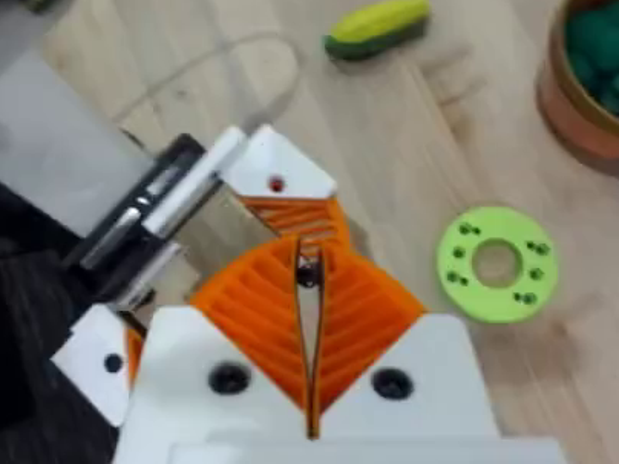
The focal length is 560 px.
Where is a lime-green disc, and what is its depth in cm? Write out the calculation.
Pixel: (491, 224)
Edge pixels: (437, 264), (558, 264)
Apparent span = 558 - 437 = 121 px
Real span ≈ 8.7 cm
Distance = focal length × real span / apparent span = 560 × 8.7 / 121 = 40.3 cm
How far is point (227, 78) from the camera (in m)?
0.488
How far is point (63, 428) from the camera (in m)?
1.338
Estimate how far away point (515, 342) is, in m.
0.429
